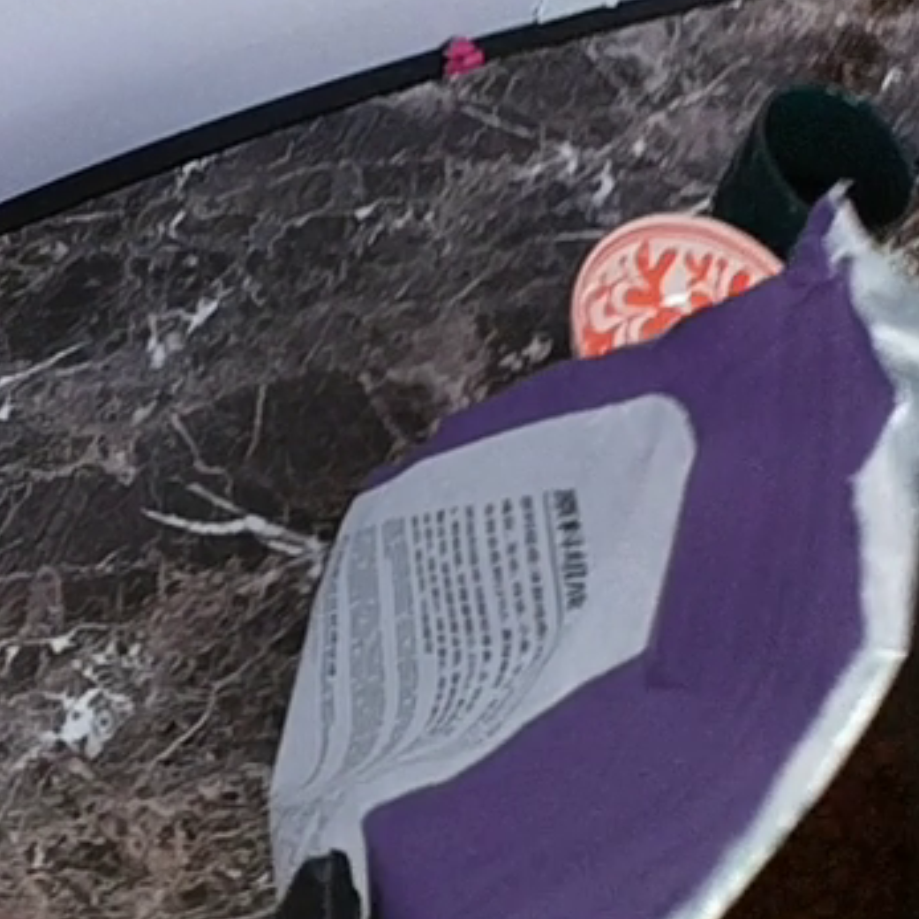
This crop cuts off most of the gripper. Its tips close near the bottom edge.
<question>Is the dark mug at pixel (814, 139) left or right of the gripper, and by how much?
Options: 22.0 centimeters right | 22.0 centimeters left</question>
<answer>22.0 centimeters right</answer>
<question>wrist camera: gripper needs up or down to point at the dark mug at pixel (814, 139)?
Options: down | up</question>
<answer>up</answer>
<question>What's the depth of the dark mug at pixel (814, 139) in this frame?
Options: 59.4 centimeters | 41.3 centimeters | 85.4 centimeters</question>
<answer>41.3 centimeters</answer>
